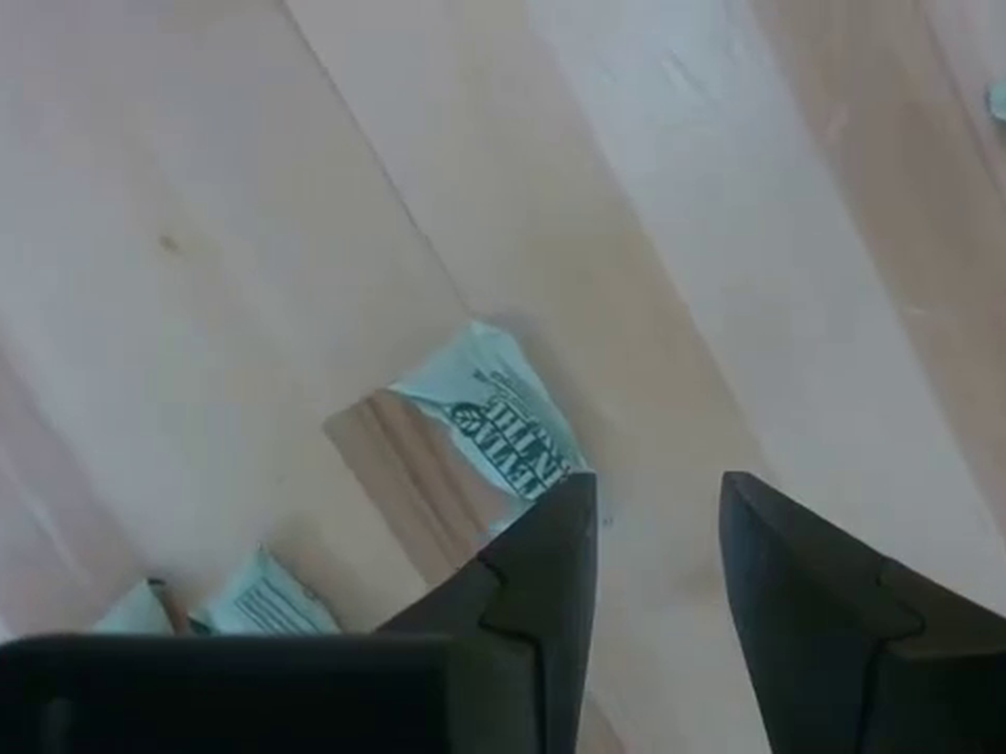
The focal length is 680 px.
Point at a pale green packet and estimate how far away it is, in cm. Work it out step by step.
Pixel: (478, 390)
Endpoints: (460, 451), (542, 386)
Size in the image = sqrt((542 - 460)**2 + (451 - 386)**2) = 105 px
True size ~ 2.4 cm
Depth = focal length * true size / size in the image = 680 * 2.4 / 105 = 15.5 cm
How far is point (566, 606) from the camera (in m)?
0.07
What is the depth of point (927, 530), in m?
0.17
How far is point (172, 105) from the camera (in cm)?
14.5
